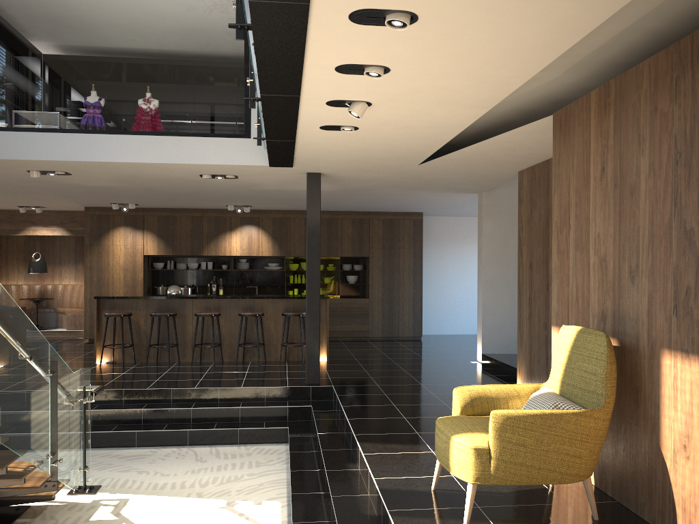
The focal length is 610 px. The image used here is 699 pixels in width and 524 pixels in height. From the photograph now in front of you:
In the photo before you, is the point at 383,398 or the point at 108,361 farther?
the point at 108,361

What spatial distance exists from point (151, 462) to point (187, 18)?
84.1 feet

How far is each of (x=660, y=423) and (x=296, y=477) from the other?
306 cm

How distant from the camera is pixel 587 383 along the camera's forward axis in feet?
11.8

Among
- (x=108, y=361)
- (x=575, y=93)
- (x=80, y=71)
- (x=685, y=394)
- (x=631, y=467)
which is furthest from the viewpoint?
(x=80, y=71)

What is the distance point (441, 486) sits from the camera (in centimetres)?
406

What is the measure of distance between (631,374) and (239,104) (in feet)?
92.7

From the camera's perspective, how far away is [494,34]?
10.4 ft

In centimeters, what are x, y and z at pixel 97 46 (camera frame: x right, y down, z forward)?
(-1215, -1080, 2915)

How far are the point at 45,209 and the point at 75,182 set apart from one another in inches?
186

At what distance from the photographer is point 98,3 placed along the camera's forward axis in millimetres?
27304

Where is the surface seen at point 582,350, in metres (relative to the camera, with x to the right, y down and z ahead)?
(1.43, 0.49, 3.70)

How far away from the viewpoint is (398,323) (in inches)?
503

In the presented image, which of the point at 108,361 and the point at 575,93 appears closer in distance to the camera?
the point at 575,93

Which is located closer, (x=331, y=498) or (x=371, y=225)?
(x=331, y=498)

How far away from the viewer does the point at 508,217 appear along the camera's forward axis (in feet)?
31.2

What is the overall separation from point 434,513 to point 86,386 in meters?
3.46

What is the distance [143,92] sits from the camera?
29.8 metres

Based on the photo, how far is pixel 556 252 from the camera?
468 centimetres

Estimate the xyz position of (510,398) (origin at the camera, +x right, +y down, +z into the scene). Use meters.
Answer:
(1.08, 0.86, 4.04)

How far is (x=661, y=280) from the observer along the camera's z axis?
133 inches

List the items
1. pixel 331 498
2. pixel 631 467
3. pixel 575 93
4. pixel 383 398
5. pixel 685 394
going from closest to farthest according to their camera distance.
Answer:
pixel 685 394, pixel 631 467, pixel 331 498, pixel 575 93, pixel 383 398

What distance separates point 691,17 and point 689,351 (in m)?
2.08
